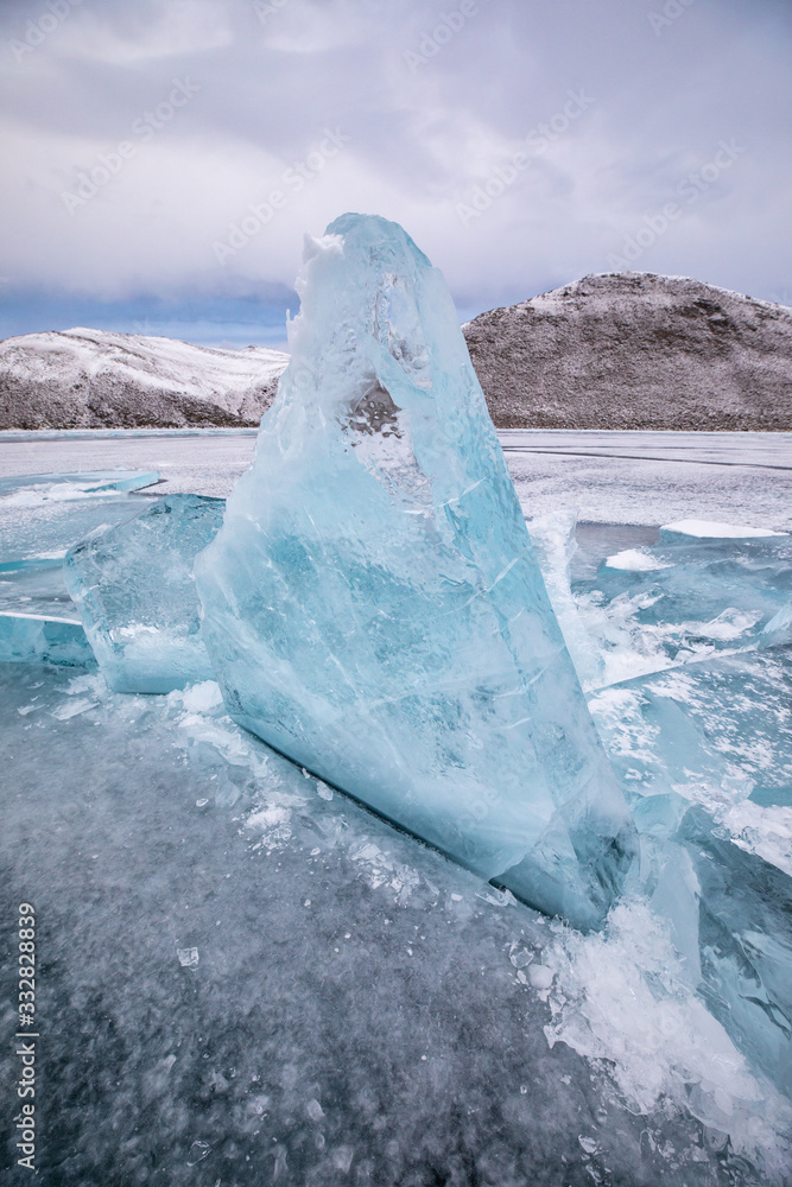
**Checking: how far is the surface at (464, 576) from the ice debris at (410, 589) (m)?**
0.099 m

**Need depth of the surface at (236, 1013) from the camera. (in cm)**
85.3 cm

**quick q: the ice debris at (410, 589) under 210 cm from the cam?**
yes

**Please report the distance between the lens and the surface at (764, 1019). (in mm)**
818 mm

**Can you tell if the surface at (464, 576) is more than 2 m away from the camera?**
no

